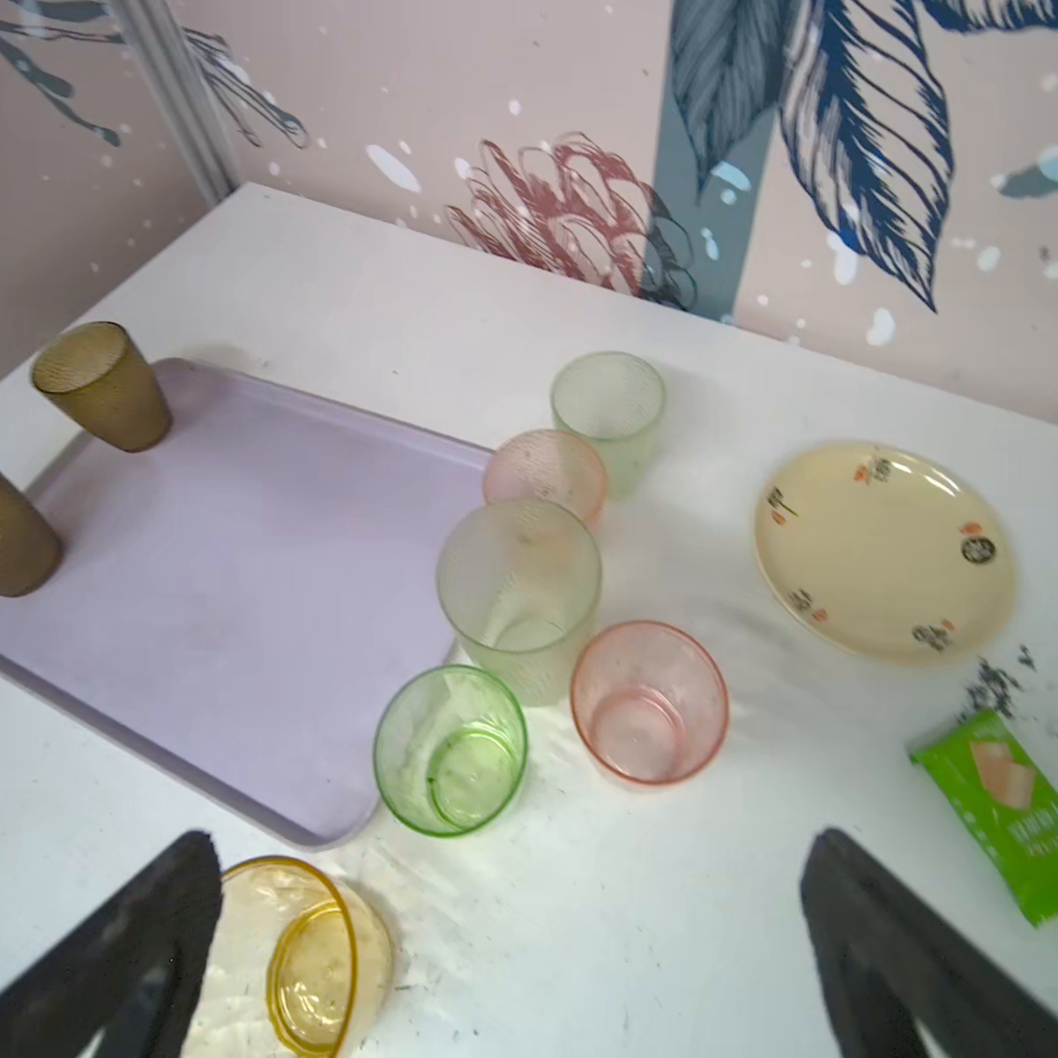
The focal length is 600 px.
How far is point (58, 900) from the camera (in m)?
0.33
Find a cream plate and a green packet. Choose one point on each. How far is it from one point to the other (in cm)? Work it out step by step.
Cream plate: pixel (882, 556), depth: about 38.6 cm
Green packet: pixel (1041, 846), depth: about 28.5 cm
Gap in the image plane: about 12.5 cm
Depth gap = 38.6 - 28.5 = 10.1 cm
Total distance = sqrt(gap in the image plane^2 + depth gap^2) = sqrt(12.5^2 + 10.1^2) = 16.1 cm
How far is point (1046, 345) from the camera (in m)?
0.41
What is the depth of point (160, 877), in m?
0.08
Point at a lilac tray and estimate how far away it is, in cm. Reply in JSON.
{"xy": [230, 622], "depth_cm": 40.9}
